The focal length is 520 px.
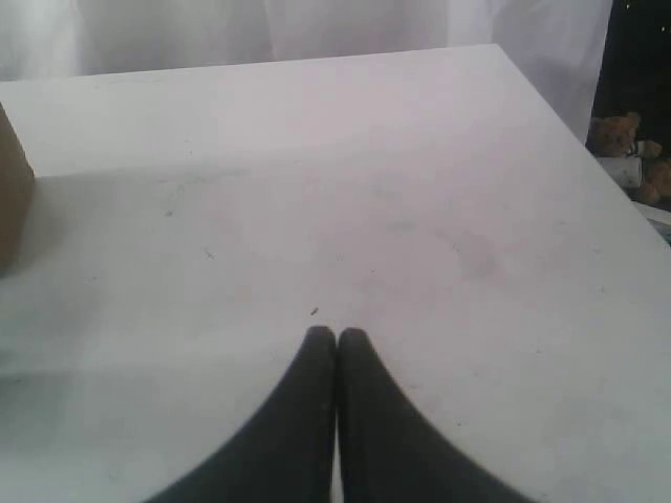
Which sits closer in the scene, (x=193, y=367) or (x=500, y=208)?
(x=193, y=367)

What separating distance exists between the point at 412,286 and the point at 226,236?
15.4 cm

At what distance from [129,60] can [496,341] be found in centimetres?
65.2

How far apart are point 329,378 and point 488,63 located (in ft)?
2.030

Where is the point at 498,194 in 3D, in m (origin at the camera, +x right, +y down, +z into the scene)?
(0.138, -0.029, 0.434)

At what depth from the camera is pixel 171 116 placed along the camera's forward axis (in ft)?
1.897

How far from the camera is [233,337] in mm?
335

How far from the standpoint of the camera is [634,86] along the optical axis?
63.18 inches

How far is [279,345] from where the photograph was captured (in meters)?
0.328

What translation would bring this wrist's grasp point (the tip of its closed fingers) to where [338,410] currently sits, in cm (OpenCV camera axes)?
(0.1, 0.1, -2.6)

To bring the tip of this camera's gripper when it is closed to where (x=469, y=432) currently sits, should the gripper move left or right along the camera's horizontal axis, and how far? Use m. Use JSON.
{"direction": "right", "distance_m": 0.072}

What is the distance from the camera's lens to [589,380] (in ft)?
0.970

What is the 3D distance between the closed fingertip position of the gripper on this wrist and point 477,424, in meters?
0.192

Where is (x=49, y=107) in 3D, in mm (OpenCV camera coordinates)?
(-335, -143, 614)

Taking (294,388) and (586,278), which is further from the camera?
(586,278)

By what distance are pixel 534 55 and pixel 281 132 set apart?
43.7 centimetres

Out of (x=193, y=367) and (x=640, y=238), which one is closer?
(x=193, y=367)

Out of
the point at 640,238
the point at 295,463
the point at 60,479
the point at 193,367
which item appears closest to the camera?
the point at 295,463

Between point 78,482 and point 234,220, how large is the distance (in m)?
0.216

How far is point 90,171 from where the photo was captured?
19.67 inches

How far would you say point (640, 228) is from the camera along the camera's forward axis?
0.391m

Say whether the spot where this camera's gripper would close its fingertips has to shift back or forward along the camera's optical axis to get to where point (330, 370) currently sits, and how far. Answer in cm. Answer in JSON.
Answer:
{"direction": "back", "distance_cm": 2.5}

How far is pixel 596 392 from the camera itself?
0.290 meters

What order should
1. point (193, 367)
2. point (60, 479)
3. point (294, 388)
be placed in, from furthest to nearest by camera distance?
point (193, 367) > point (60, 479) > point (294, 388)

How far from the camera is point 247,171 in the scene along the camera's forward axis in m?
0.485

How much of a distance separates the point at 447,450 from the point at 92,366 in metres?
0.307

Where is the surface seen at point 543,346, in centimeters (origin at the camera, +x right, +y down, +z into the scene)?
(12.7, 7.2, 31.6)
